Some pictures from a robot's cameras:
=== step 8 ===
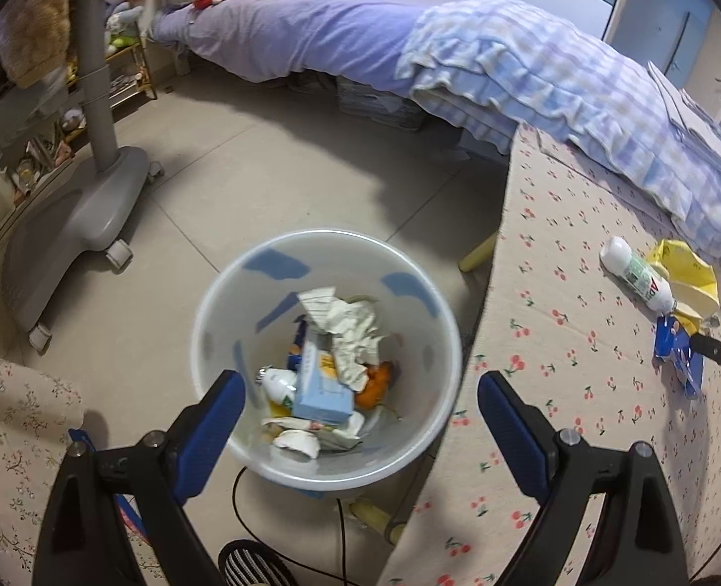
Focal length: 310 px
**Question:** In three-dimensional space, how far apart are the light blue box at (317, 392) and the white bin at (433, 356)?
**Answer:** 10.2 centimeters

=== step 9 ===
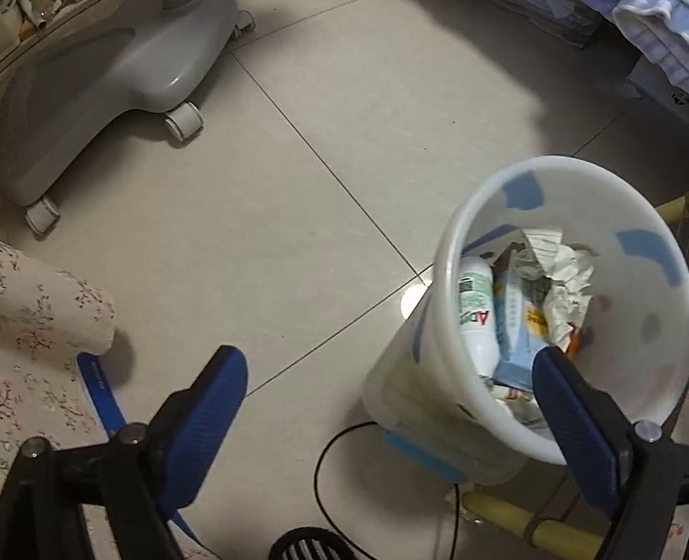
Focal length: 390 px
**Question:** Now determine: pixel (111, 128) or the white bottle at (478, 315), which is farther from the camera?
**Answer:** pixel (111, 128)

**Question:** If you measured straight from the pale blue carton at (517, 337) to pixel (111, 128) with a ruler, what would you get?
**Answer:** 75.9 centimeters

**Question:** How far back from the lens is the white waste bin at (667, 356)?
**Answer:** 19.0 centimeters

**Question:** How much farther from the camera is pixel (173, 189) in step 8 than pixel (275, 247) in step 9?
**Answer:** 12.6 centimeters

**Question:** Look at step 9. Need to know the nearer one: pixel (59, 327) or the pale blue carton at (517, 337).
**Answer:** the pale blue carton at (517, 337)

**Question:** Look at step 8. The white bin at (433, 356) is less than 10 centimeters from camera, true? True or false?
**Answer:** false

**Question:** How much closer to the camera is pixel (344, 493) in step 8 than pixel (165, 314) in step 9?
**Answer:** 21.4 centimeters

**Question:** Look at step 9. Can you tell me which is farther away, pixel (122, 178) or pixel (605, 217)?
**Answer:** pixel (122, 178)

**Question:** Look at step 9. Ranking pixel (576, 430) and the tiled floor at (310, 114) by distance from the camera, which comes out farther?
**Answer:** the tiled floor at (310, 114)

